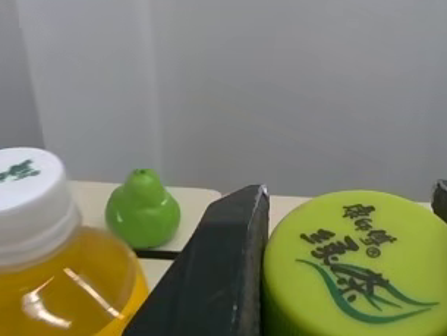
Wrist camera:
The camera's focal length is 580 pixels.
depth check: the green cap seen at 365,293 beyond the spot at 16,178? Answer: no
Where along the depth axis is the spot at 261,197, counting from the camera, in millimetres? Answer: Roughly 93 mm from the viewpoint.
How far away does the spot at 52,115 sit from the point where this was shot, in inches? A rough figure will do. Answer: About 33 in.
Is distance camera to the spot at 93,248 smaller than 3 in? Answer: no
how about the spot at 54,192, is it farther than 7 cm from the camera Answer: yes
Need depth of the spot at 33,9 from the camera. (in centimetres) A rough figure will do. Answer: About 76 cm from the camera.
